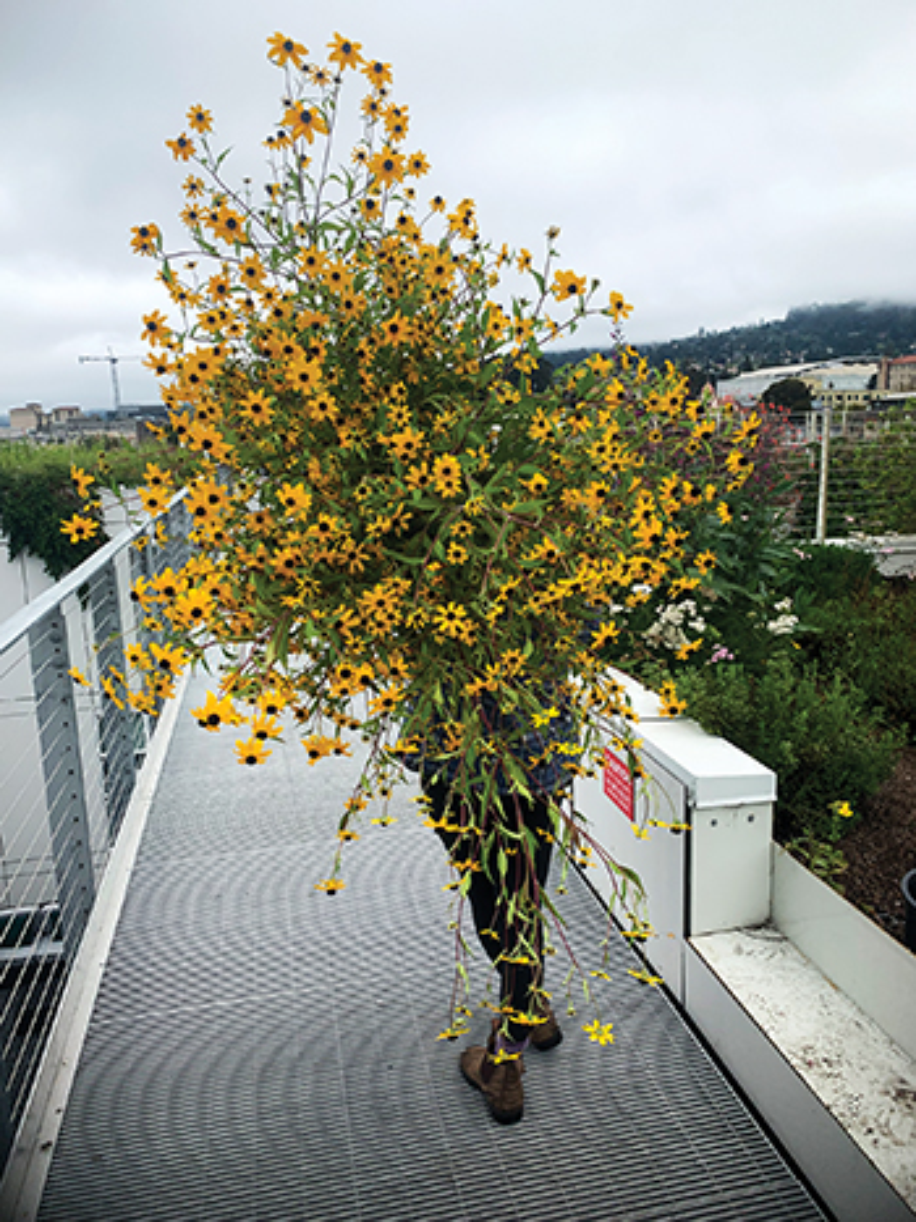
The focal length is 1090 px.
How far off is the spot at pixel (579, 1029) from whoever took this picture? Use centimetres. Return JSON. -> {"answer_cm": 295.7}
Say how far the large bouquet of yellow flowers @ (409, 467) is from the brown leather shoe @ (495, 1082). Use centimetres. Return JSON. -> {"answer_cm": 155.0}
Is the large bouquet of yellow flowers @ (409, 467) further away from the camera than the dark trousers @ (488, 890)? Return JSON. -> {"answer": false}
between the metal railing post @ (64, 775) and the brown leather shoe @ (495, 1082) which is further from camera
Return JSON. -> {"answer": "metal railing post"}
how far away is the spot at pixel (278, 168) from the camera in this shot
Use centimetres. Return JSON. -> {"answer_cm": 226.6}
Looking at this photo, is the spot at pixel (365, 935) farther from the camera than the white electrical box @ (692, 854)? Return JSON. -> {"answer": true}
